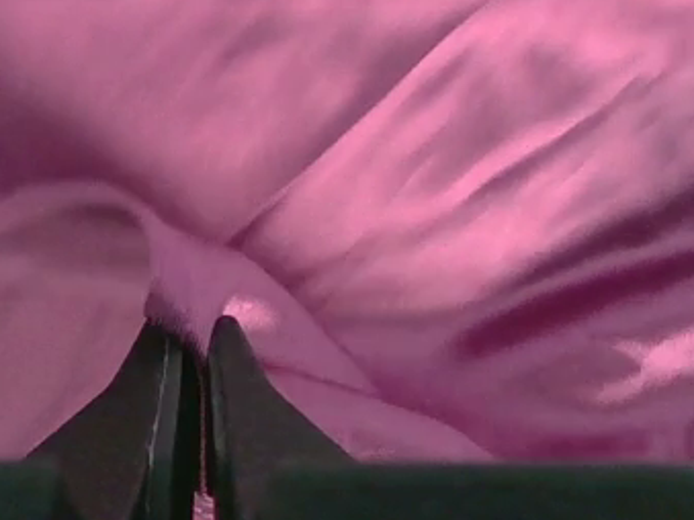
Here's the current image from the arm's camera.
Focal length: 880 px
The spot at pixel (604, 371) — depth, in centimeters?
approx. 38.6 centimeters
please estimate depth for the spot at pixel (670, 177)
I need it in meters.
approx. 0.378 meters
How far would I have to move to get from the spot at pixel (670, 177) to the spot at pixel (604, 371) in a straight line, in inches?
approx. 3.3 inches
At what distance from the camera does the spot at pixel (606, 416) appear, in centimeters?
approx. 39.7 centimeters
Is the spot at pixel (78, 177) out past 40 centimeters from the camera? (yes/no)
no
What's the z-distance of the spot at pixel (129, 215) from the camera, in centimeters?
approx. 21.7 centimeters
